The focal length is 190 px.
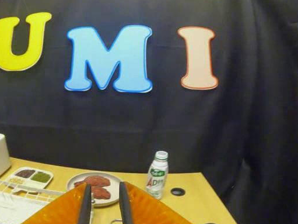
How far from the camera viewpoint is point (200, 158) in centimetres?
81.2

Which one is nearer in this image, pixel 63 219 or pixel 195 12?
pixel 63 219

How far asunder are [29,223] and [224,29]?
916 mm

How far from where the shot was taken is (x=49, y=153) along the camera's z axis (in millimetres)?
737

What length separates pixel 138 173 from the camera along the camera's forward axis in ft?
2.564

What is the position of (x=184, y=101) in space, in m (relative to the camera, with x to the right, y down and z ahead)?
(0.141, -0.047, 0.755)

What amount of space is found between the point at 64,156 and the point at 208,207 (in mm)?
622

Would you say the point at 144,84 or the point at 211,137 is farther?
the point at 211,137

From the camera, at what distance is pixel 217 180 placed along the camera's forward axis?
33.98 inches

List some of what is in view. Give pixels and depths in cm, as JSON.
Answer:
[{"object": "small black disc", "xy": [177, 192], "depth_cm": 63.0}, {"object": "white bottle", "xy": [157, 174], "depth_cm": 53.2}, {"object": "small divided tray", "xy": [29, 176], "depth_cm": 55.8}]

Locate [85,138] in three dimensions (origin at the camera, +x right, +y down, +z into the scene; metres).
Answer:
(-0.255, 0.127, 0.740)

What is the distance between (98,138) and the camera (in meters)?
0.744

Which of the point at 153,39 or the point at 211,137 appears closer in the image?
the point at 153,39

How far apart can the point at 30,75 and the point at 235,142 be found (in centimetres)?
98.4

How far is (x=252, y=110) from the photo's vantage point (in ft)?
2.673

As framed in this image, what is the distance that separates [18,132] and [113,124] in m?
0.446

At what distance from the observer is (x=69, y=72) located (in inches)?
27.35

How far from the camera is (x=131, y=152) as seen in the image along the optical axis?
30.10 inches
